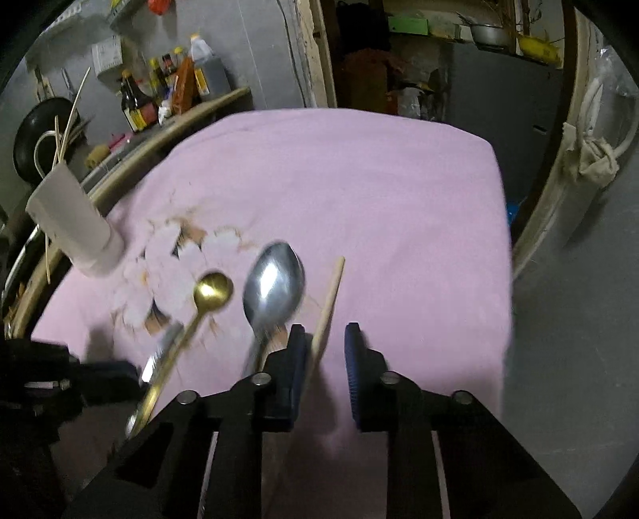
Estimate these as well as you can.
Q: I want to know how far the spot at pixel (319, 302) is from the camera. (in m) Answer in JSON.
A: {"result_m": 0.138}
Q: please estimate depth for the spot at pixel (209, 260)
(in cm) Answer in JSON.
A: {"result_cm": 16.8}
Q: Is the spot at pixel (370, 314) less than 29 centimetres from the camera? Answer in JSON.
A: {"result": true}
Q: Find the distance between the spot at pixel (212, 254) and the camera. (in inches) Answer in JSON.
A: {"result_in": 6.7}
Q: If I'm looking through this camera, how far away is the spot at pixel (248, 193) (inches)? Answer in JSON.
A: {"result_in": 8.2}
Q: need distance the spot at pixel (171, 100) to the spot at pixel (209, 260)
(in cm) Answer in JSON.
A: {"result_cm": 76.2}
